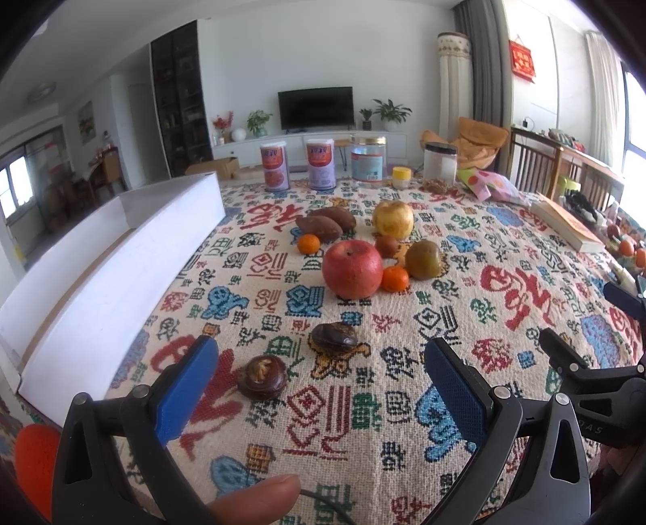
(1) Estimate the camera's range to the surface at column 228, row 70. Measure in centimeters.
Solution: roughly 221.1 centimeters
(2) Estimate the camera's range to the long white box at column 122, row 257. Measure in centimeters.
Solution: roughly 21.9 centimeters
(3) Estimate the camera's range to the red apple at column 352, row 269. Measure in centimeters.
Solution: roughly 24.4 centimeters
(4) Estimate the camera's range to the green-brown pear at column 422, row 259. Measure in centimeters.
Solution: roughly 27.3 centimeters
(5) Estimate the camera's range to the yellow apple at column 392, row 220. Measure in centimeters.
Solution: roughly 34.4 centimeters
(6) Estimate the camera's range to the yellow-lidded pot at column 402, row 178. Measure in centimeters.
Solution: roughly 53.9 centimeters
